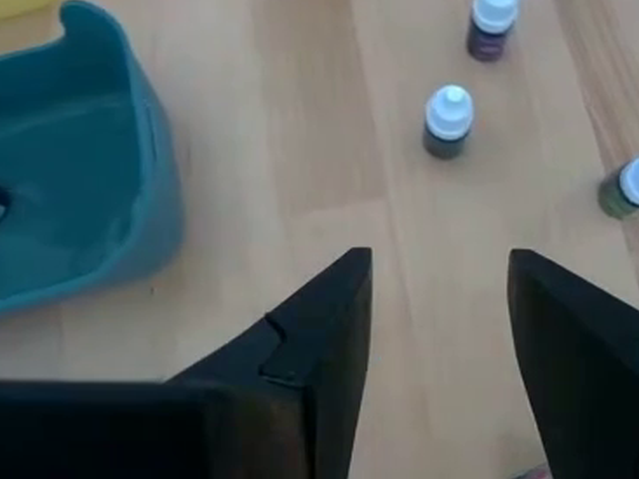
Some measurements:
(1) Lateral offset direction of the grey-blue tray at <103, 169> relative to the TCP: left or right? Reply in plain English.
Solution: To center on the grey-blue tray at <103, 169>, the arm must translate left.
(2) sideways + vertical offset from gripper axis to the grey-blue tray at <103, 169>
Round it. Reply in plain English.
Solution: To center the grey-blue tray at <103, 169> on the tool axis, the gripper moves 0.13 m left and 0.03 m down.
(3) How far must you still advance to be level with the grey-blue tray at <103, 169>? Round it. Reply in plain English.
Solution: For the fingertips to be even with the grey-blue tray at <103, 169>, the arm must advance 0.13 m.
